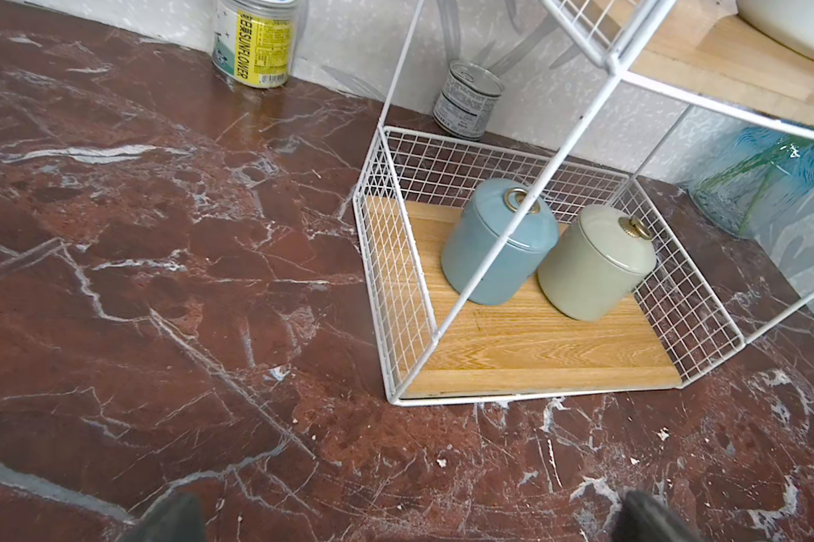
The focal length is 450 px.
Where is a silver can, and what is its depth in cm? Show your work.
Pixel: (471, 91)
Edges: (451, 133), (481, 67)
Apparent span = √((481 - 451)² + (133 - 67)²) = 72 px
Physical span ≈ 8.9 cm
Distance = focal length × physical span / apparent span = 450 × 8.9 / 72 = 55.6 cm
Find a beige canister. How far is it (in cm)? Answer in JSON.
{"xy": [599, 262], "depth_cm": 37.4}
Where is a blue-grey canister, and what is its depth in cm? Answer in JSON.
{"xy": [498, 196], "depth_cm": 34.8}
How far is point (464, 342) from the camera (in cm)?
35.9
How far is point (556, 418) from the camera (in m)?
0.36
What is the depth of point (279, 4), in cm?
43.7
